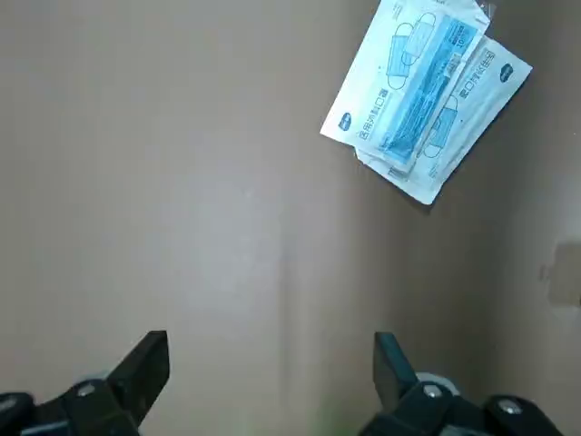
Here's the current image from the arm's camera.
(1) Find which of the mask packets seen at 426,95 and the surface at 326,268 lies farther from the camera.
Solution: The surface at 326,268
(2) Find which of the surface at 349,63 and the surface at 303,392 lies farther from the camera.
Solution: The surface at 303,392
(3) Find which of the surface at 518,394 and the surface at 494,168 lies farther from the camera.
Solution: The surface at 518,394
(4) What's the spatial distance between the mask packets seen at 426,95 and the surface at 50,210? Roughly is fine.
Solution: Approximately 62 cm
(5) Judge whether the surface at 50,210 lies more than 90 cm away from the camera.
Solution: No
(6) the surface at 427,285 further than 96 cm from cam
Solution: No
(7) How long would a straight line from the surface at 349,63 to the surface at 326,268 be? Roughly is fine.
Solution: Approximately 32 cm
